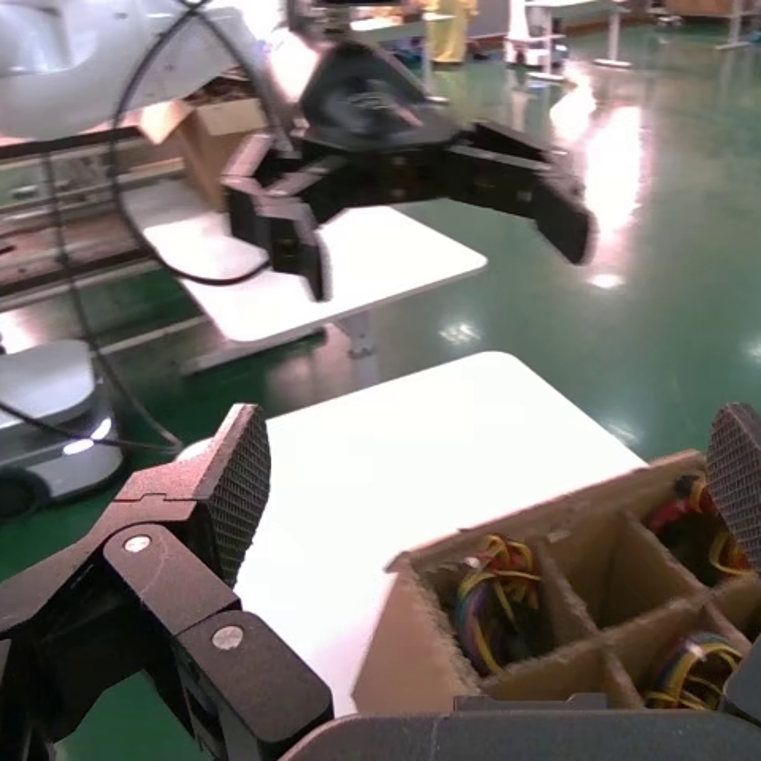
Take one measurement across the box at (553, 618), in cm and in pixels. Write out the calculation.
Real size ≈ 25.7 cm
Endpoints: (353, 692), (688, 570)
Size in the image = √((688 − 353)² + (692 − 570)²) = 357 px
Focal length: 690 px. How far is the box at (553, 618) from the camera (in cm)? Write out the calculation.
Depth = focal length × real size ÷ size in the image = 690 × 25.7 ÷ 357 = 49.7 cm
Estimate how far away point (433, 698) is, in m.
0.423
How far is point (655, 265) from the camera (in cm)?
324.4
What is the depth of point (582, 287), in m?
3.097
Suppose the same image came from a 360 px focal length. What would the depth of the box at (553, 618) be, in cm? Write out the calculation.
Depth = focal length × real size ÷ size in the image = 360 × 25.7 ÷ 357 = 25.9 cm
